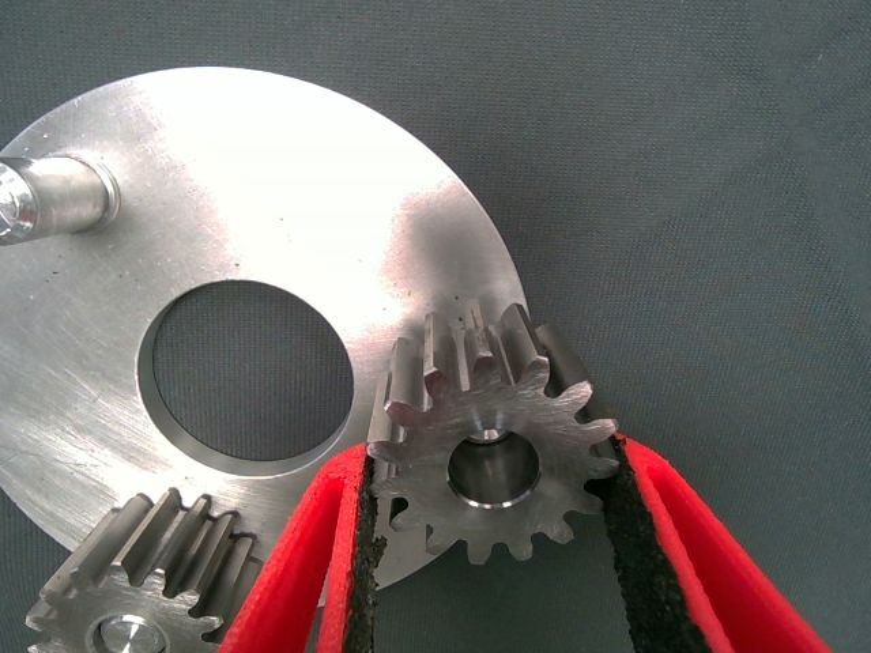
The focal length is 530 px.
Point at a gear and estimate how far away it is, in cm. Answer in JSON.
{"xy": [487, 461], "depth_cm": 9.2}
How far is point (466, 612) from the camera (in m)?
0.158
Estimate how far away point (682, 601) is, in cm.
6.2
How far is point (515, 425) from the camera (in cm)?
8.0
